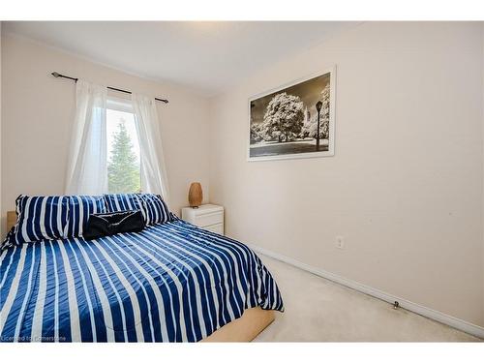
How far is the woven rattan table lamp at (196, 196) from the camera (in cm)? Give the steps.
Opposite edges: (195, 181), (195, 208)
True size ≈ 40.0 cm
Apparent size = 208 − 181 = 27 px
Focal length ≈ 200 px
Distance = focal length × true size ÷ apparent size = 200 × 40.0 ÷ 27 = 296.3 cm
